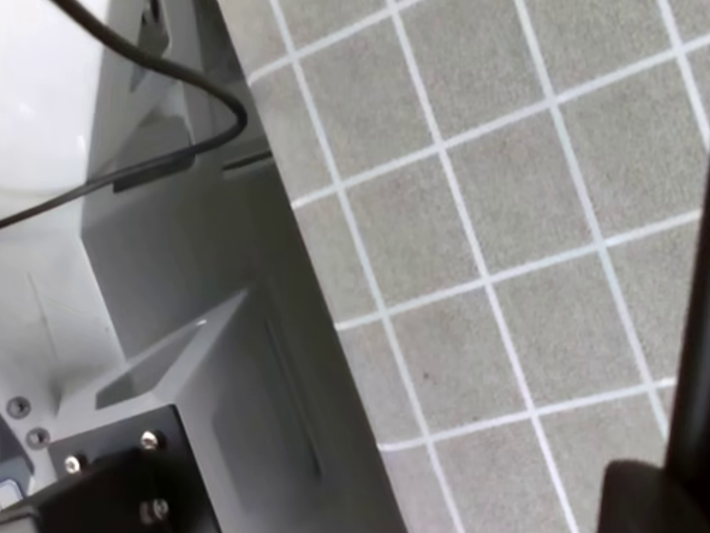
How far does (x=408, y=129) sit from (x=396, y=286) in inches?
1.67

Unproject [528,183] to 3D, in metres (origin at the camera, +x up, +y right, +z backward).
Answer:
(0.021, 0.044, -0.218)

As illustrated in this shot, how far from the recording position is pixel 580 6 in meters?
0.207

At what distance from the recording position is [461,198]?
225 millimetres

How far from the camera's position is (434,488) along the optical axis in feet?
0.797

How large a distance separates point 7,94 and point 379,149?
0.535 ft

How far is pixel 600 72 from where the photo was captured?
0.208 meters

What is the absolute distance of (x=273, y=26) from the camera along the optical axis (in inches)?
9.27

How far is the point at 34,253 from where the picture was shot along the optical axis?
371 millimetres

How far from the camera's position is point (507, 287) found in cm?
22.5

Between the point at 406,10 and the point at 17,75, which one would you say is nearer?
the point at 406,10

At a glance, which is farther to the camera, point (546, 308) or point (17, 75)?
point (17, 75)

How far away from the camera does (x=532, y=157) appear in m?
0.217

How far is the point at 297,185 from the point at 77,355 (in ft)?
0.585

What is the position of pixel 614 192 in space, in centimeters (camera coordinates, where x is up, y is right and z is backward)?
(1.8, 6.3, -21.1)

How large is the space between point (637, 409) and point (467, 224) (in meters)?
0.064

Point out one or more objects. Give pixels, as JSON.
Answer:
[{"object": "grey metal stand", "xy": [185, 400]}]

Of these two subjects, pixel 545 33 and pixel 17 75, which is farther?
pixel 17 75
